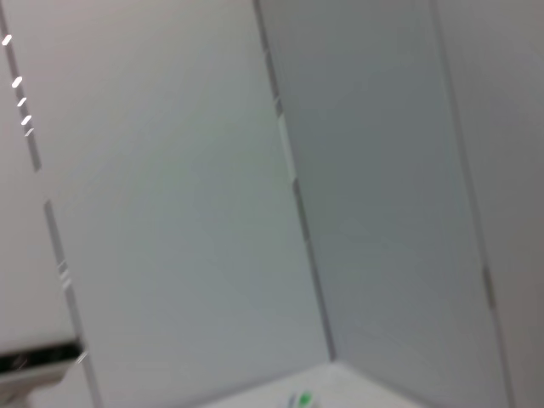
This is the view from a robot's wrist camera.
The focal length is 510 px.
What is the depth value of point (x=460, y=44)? 50.8 cm.
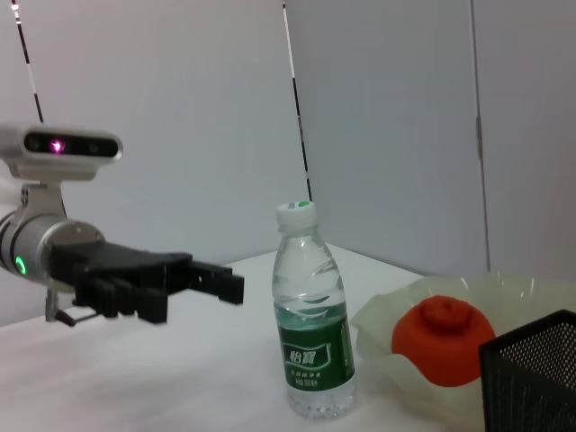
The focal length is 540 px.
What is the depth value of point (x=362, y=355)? 44.9 cm.
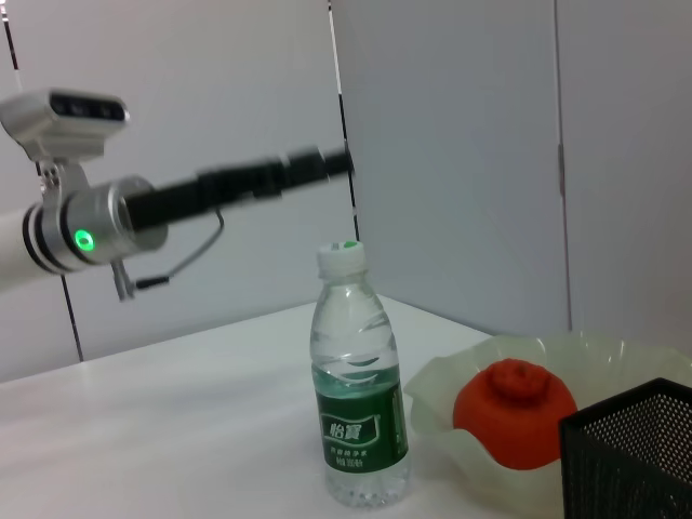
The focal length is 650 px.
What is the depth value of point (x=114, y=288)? 85.2 cm.
